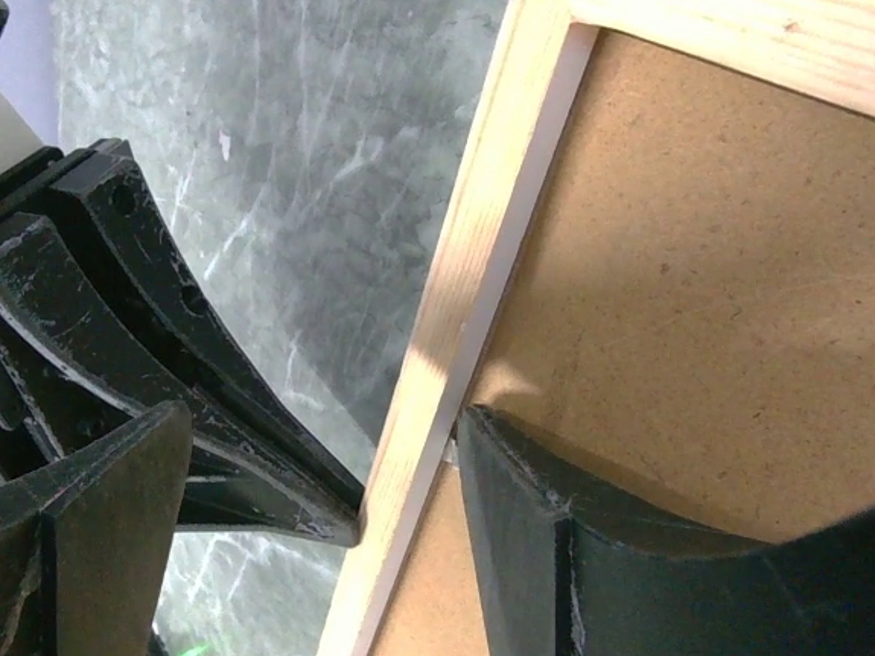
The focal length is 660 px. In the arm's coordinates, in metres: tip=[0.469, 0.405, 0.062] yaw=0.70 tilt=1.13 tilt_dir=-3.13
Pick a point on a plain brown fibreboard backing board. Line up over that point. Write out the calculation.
Plain brown fibreboard backing board: at (734, 350)
Going straight down, the gripper lands at: (403, 396)
Offset right in the picture: about 0.069 m
Offset up in the picture: about 0.028 m
Picture right, in the arm's axes = (cos(yaw), sin(yaw)) = (cos(0.70), sin(0.70)) = (0.765, 0.644)
Picture up, in the arm's axes = (-sin(yaw), cos(yaw)) = (-0.644, 0.765)
Move = offset right * picture right + offset up * picture up = 0.069 * (0.765, 0.644) + 0.028 * (-0.644, 0.765) = (0.035, 0.066) m
Goal = tip + move = (0.469, 0.405) + (0.035, 0.066) = (0.504, 0.471) m
Distance to move = sqrt(0.035^2 + 0.066^2) = 0.075 m
Lined up before the move (within 0.02 m)? 0.075 >= 0.02, so no
